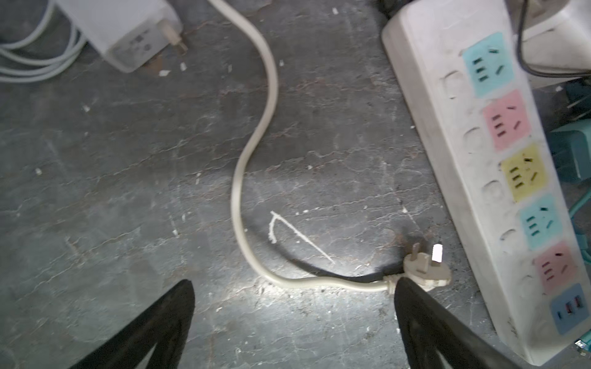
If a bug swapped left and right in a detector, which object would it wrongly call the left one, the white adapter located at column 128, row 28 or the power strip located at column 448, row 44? The power strip
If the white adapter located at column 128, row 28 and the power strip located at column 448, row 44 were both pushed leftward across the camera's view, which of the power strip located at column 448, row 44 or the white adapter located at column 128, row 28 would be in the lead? The white adapter
